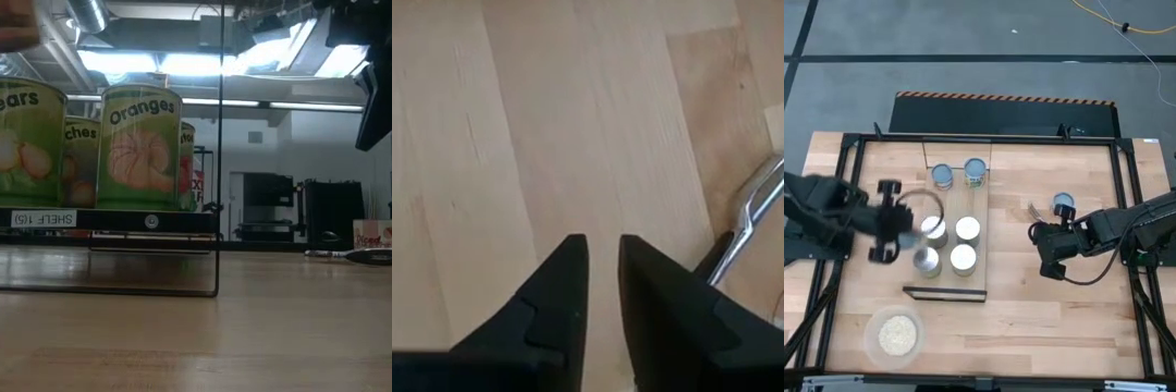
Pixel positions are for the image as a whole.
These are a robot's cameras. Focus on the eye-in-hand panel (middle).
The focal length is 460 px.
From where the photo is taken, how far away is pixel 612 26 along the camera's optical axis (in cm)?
24.3

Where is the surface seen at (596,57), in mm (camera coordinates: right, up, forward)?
(4, 73, 240)

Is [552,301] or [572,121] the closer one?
[552,301]

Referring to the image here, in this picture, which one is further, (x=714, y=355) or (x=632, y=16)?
(x=632, y=16)

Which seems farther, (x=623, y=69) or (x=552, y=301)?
(x=623, y=69)

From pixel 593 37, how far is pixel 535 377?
0.751 ft

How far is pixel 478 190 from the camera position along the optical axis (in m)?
0.22

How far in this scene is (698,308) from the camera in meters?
0.07

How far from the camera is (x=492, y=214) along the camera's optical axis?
0.22 metres

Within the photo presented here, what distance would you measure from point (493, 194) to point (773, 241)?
0.15m

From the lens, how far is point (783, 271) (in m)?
0.26

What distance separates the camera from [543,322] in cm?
6.2

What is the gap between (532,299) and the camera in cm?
6.9

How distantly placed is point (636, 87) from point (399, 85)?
0.12 metres

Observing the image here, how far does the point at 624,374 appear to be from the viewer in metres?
0.24

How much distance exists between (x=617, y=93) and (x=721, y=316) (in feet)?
0.62

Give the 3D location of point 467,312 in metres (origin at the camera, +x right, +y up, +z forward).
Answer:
(-0.058, -0.055, 0.218)
